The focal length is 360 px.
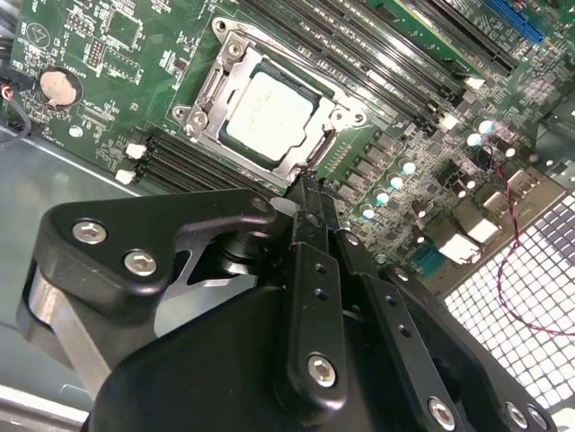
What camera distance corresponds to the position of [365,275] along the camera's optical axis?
0.332 ft

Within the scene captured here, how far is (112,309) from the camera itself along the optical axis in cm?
6.6

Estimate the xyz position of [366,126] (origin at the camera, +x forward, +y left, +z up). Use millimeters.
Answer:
(219, -49, 54)

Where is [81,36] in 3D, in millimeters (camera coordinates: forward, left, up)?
(195, 113, 99)

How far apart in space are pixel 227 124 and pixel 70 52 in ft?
0.32

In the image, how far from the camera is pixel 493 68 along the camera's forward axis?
0.20 meters

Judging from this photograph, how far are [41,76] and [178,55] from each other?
0.263ft

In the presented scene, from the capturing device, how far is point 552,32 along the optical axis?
185 mm

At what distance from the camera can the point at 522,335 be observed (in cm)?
18.6

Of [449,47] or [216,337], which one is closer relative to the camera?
[216,337]

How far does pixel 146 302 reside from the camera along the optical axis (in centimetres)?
6.7

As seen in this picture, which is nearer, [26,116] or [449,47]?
[449,47]

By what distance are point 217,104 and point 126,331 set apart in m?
0.17

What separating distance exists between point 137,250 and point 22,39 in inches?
7.92

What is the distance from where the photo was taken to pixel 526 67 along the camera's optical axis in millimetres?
199

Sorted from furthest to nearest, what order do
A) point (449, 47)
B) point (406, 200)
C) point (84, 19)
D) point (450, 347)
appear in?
point (406, 200), point (84, 19), point (449, 47), point (450, 347)

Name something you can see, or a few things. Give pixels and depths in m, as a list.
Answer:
- cpu cover (212, 88): 0.203 m

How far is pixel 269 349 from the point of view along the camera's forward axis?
7.0 cm
